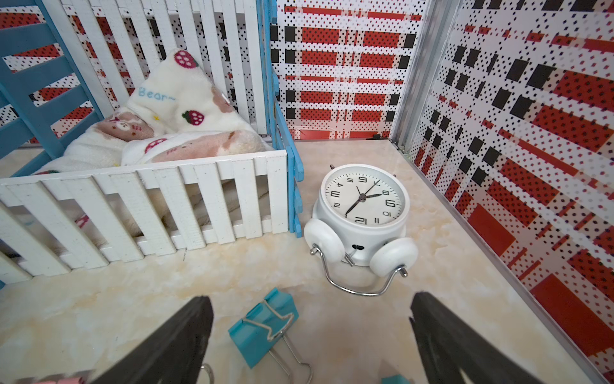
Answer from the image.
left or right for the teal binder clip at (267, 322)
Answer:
left
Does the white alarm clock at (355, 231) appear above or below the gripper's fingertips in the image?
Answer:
above
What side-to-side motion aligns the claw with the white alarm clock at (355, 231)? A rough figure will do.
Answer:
right: 4 cm
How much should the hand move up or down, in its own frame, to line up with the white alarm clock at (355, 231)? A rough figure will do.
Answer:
down: 4 cm
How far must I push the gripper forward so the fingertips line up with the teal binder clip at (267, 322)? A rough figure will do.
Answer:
5 cm
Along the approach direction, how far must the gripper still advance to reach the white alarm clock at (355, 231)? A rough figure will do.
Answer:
11 cm
